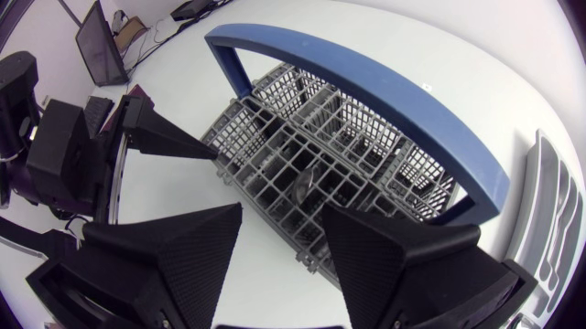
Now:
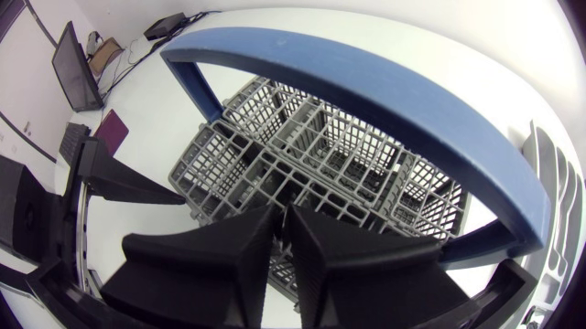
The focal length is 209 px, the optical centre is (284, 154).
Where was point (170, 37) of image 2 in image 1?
[198, 18]
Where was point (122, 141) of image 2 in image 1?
hidden
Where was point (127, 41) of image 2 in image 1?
[153, 20]
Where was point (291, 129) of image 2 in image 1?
[310, 109]
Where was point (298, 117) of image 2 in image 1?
[316, 99]
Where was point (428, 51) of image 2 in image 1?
[445, 54]
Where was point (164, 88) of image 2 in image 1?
[190, 67]
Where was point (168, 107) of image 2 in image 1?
[193, 85]
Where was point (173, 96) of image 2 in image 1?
[199, 75]
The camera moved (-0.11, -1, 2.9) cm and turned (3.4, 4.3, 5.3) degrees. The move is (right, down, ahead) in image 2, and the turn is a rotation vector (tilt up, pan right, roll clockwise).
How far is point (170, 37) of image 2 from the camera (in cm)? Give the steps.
Match in image 1: (198, 18)
Lens distortion: too large to triangulate
Estimated depth ≈ 64.5 cm
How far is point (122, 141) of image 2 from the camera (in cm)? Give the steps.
Match in image 1: hidden, so can't triangulate
Estimated depth ≈ 40.9 cm
